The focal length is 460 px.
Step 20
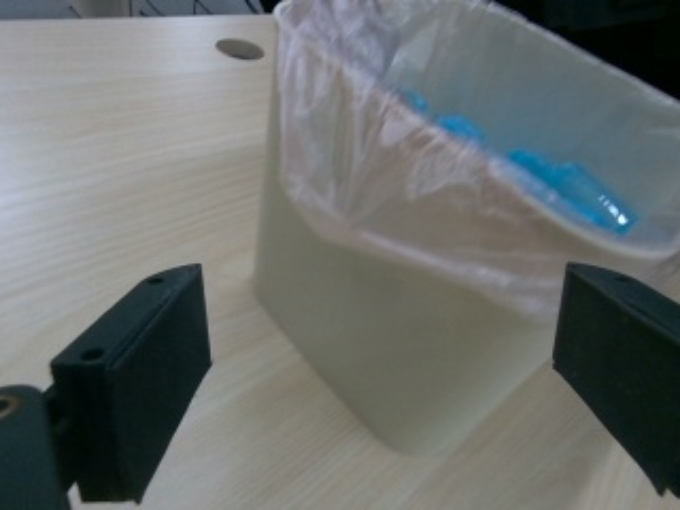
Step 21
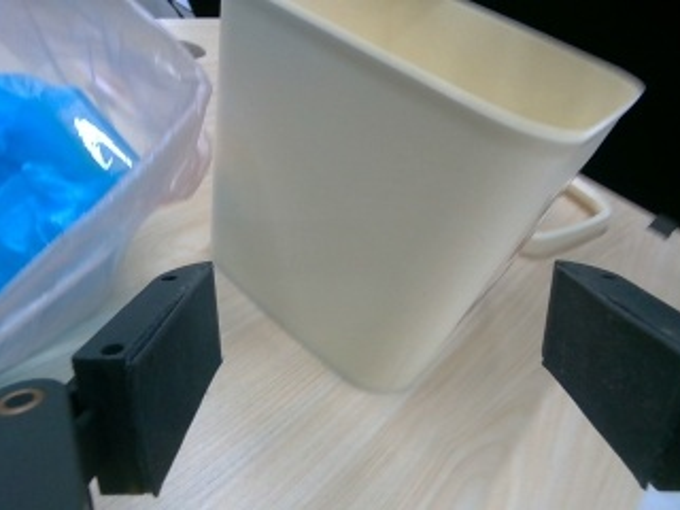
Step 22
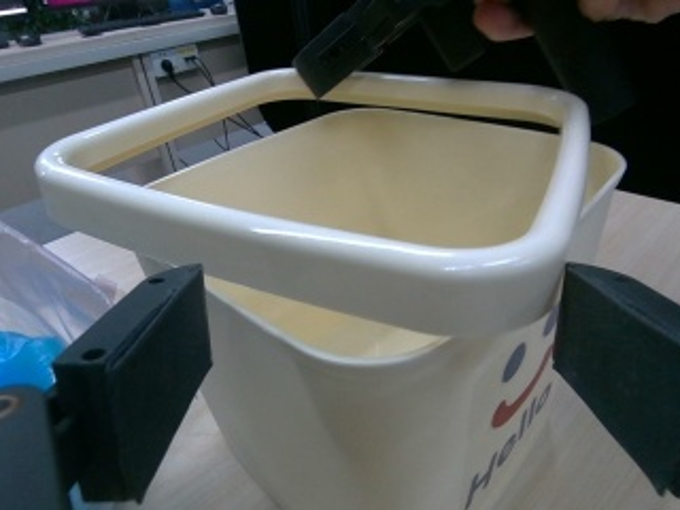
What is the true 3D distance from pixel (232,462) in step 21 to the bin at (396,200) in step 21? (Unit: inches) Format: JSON {"value_in": 4.7}
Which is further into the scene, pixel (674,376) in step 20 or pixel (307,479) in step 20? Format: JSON {"value": "pixel (307,479) in step 20"}
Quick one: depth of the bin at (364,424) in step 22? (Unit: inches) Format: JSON {"value_in": 4.2}
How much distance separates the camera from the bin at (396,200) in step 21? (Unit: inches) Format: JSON {"value_in": 6.4}
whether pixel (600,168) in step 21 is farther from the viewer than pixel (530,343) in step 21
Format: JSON {"value": true}
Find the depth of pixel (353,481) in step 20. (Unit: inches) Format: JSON {"value_in": 7.8}
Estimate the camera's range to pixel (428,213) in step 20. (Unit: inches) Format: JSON {"value_in": 5.6}
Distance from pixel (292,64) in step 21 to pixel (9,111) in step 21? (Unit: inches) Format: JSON {"value_in": 4.5}
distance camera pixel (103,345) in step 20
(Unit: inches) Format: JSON {"value_in": 2.6}
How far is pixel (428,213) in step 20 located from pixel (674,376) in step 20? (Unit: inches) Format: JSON {"value_in": 3.4}
